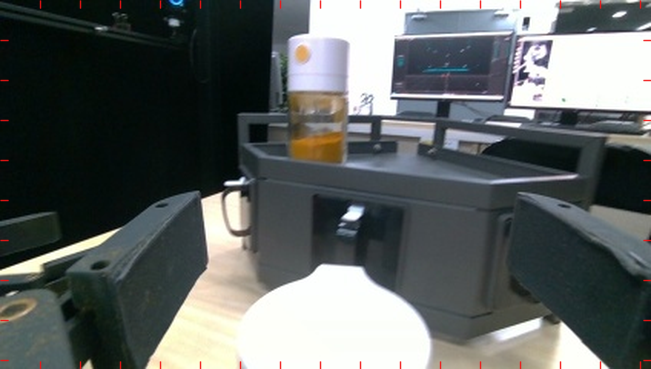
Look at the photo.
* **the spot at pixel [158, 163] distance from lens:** 5.0 feet
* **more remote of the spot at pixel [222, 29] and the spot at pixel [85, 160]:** the spot at pixel [222, 29]
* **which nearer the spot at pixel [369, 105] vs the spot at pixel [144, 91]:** the spot at pixel [144, 91]
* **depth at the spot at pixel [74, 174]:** 4.0 feet
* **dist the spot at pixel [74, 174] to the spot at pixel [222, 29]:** 2.9 feet
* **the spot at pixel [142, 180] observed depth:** 4.8 feet
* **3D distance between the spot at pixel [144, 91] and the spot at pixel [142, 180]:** 1.3 feet
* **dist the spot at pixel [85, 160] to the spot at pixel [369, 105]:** 4.6 feet
